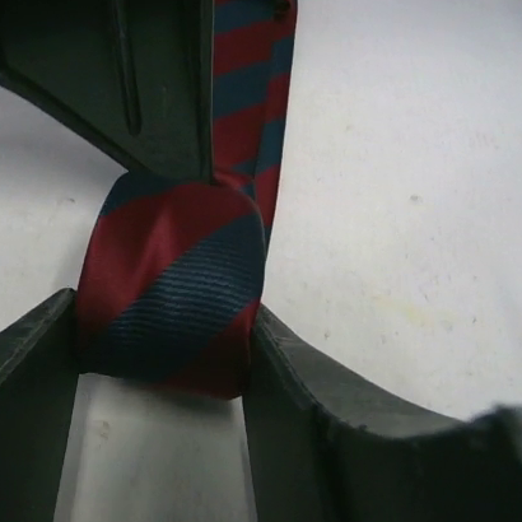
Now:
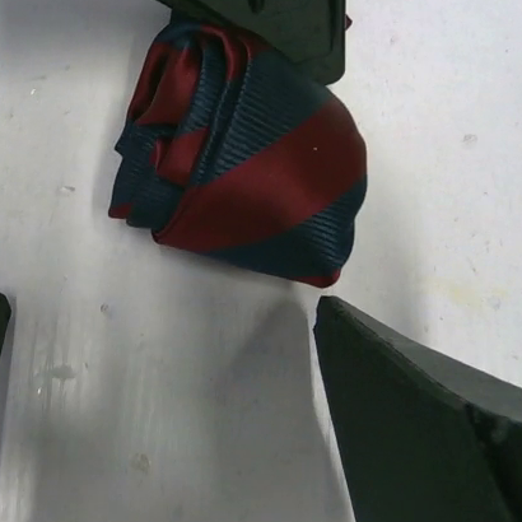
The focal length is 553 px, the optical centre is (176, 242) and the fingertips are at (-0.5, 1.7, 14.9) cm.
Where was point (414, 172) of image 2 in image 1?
[367, 218]
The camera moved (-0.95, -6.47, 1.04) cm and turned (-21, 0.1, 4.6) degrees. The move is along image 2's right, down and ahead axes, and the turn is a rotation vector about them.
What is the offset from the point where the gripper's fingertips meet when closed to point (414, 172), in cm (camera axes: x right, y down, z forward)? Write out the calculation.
In image 1: (367, 218)
Lens distortion: small
Corrected for the turn = (367, 218) rotated by (21, -0.1, -4.6) degrees = (373, -16)
Shift in y = -16 - 172 = -188 px
Pixels from centre = -16 - 242 = -258 px
Depth = (focal length * move down - pixels from centre * move ahead) / shift = (553 * (-6.47) - (-258) * 1.04) / (-188) = (-3577.91 - (-268.32)) / (-188) = -3309.59 / (-188) = 17.6 cm
Right of the camera = (x - centre x) * depth / focal length = (414 - 176) * 17.6 / 553 = 7.6 cm
Down from the camera = (y - centre y) * depth / focal length = (172 - 242) * 17.6 / 553 = -2.2 cm
Offset = (right, down, depth) - fingertips = (7.6, -2.2, 17.6) - (-0.5, 1.7, 14.9) = (8.1, -3.9, 2.7) cm
Would the fingertips close on that exact spot? no
